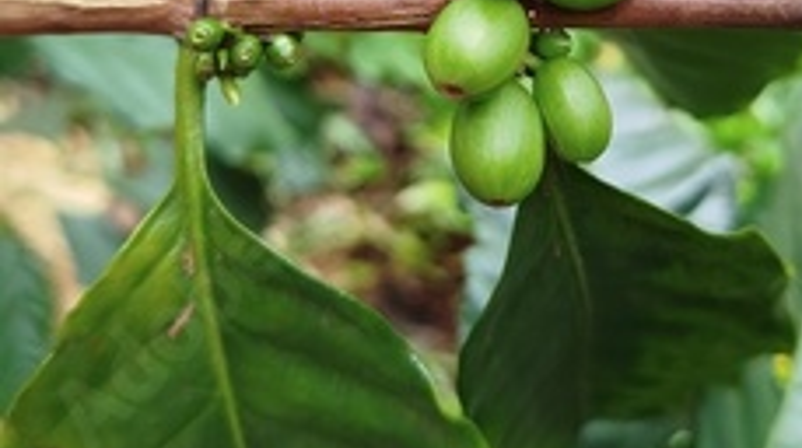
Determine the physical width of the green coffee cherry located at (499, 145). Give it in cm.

My estimate is 1.1 centimetres.

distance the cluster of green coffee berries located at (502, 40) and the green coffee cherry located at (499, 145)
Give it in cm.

Around 1.4 centimetres.

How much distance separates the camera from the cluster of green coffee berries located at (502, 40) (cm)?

35.0 centimetres or so.

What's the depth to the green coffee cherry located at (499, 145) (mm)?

Its depth is about 356 millimetres.

